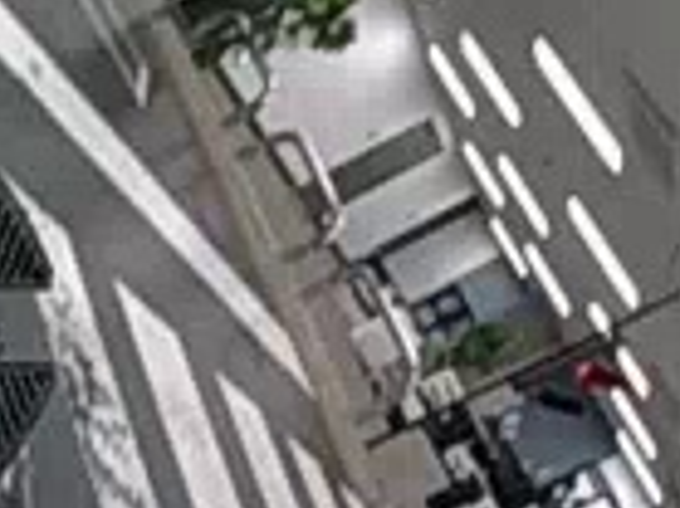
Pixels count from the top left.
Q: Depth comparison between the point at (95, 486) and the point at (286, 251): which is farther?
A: The point at (286, 251)
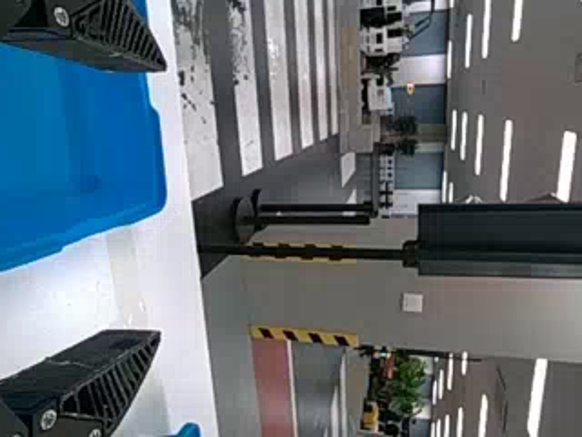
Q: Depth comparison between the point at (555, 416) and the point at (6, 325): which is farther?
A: The point at (555, 416)
